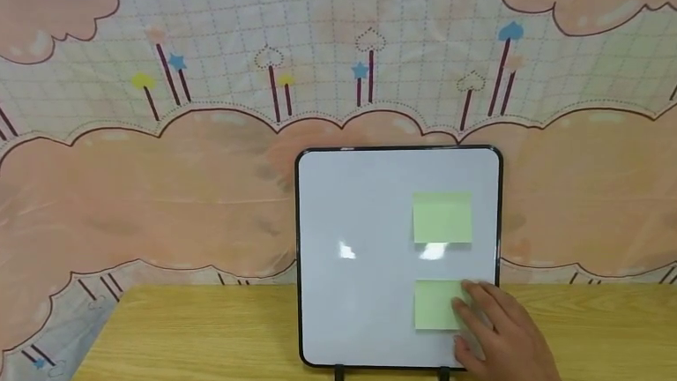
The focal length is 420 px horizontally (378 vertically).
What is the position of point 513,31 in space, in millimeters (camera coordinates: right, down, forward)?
(189, -188, 483)

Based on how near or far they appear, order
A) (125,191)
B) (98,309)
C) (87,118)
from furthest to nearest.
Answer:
(98,309), (125,191), (87,118)

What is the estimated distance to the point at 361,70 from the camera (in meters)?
0.51

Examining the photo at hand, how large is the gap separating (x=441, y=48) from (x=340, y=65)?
115mm

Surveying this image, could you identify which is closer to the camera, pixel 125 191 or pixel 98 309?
pixel 125 191

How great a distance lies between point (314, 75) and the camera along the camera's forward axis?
0.52 meters

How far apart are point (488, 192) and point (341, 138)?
0.21 m

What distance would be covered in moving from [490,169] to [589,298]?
347 mm

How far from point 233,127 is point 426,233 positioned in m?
0.30

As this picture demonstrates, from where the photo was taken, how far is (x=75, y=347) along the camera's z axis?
27.29 inches

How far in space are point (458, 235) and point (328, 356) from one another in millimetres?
266

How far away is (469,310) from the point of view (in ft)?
1.76

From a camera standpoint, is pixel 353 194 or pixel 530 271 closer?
pixel 353 194

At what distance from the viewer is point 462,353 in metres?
0.53

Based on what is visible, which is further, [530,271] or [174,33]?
[530,271]

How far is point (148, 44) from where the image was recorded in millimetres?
476

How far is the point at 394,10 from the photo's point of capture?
18.45 inches

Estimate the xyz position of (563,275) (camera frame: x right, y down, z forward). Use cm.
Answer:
(38.8, 16.1, 72.0)

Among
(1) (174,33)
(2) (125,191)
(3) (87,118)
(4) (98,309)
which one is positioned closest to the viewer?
(1) (174,33)

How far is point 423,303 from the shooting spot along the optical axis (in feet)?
1.89

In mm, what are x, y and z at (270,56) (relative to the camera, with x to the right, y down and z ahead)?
(-78, -167, 500)

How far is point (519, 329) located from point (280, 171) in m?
0.38

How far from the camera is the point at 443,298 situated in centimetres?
57.6
